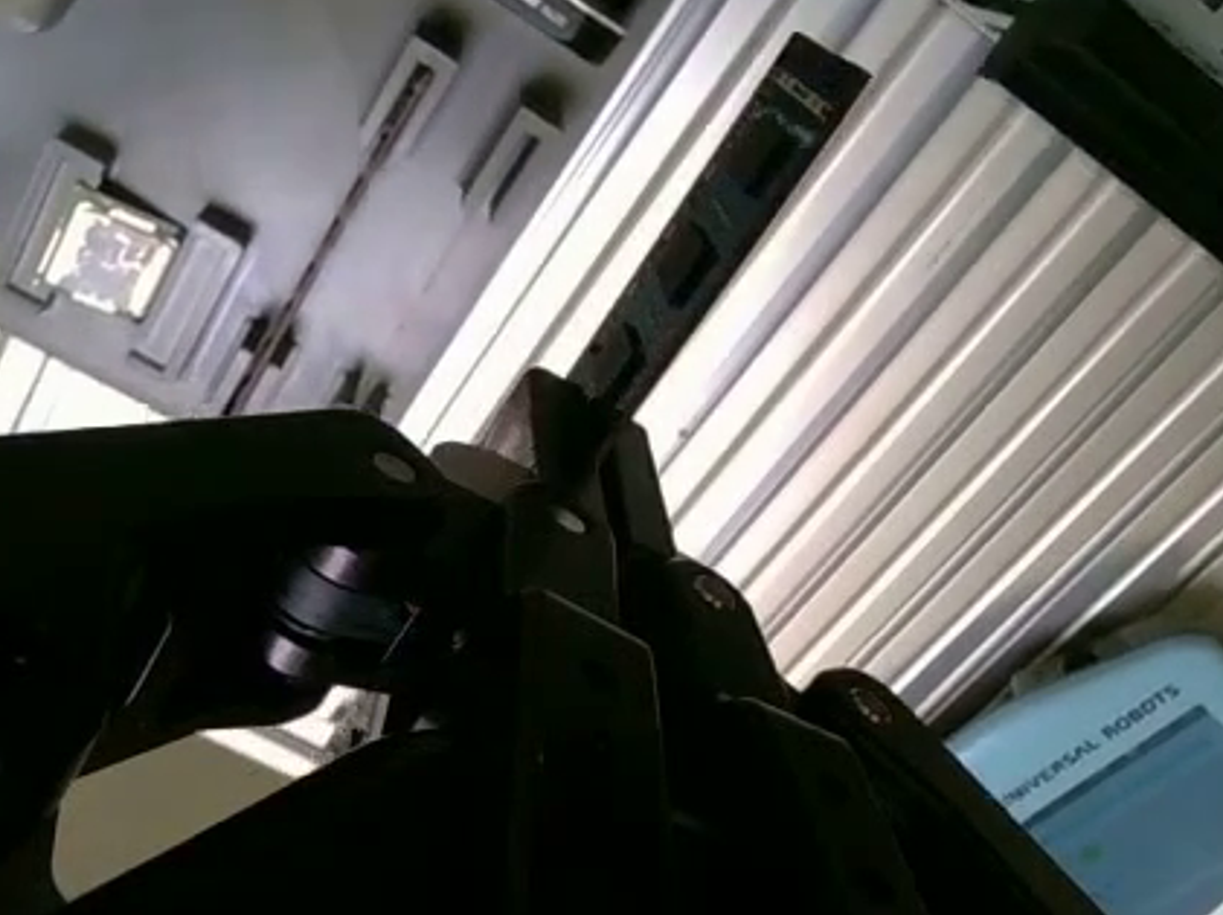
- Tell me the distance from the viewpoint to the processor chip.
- 36.0 cm
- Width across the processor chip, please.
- 3.6 cm
